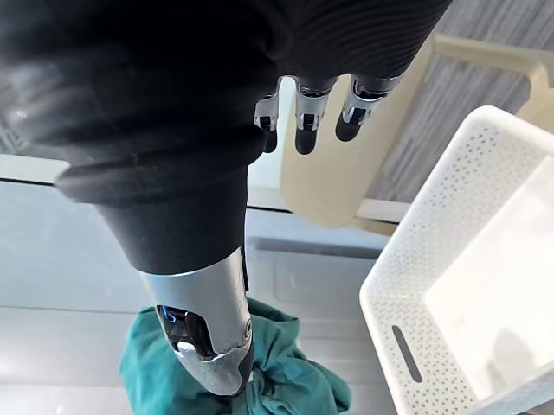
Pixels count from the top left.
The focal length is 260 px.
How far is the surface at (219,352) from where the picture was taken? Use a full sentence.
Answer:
The estimated depth of the surface at (219,352) from the camera is 9.7 cm.
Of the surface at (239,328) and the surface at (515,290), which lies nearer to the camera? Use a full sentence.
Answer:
Of the surface at (515,290) and the surface at (239,328), the one nearer the lens is the surface at (239,328).
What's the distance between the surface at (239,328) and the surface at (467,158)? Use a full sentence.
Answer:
In the real scene, the surface at (239,328) and the surface at (467,158) are separated by 39.7 cm, point to point.
